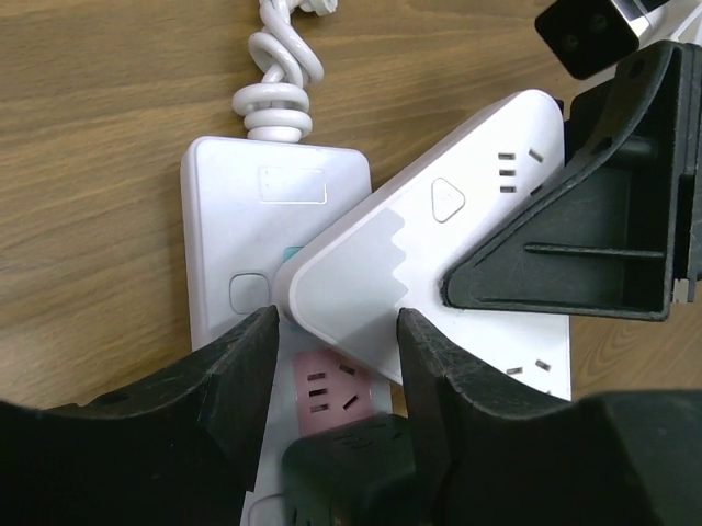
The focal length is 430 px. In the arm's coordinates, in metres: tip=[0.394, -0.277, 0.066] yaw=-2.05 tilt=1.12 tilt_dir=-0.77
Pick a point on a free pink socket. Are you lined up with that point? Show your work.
Free pink socket: pixel (332, 386)
Spot straight below the gripper: (337, 315)
Error right in the picture ≈ 0.009 m
Error up in the picture ≈ -0.027 m
Picture right, in the arm's axes = (cos(yaw), sin(yaw)) = (cos(-2.05), sin(-2.05)) = (-0.461, -0.887)
Picture up, in the arm's axes = (-sin(yaw), cos(yaw)) = (0.887, -0.461)
Move = error right × picture right + error up × picture up = 0.009 × (-0.461, -0.887) + (-0.027) × (0.887, -0.461) = (-0.028, 0.004) m
Target = tip + move = (0.394, -0.277) + (-0.028, 0.004) = (0.366, -0.273) m
Length of the move = √((-0.028)² + 0.004²) = 0.028 m
Lined up (within 0.02 m)? 0.028 ≥ 0.02, so no
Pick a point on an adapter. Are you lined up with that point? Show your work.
Adapter: pixel (381, 262)
Spot straight below the gripper: (337, 315)
Error right in the picture ≈ 0.014 m
Error up in the picture ≈ 0.019 m
Picture right, in the arm's axes = (cos(yaw), sin(yaw)) = (cos(-2.05), sin(-2.05)) = (-0.461, -0.887)
Picture up, in the arm's axes = (-sin(yaw), cos(yaw)) = (0.887, -0.461)
Move = error right × picture right + error up × picture up = 0.014 × (-0.461, -0.887) + 0.019 × (0.887, -0.461) = (0.010, -0.021) m
Target = tip + move = (0.394, -0.277) + (0.010, -0.021) = (0.404, -0.298) m
Length of the move = √(0.010² + (-0.021)²) = 0.023 m
Lined up (within 0.02 m)? 0.023 ≥ 0.02, so no
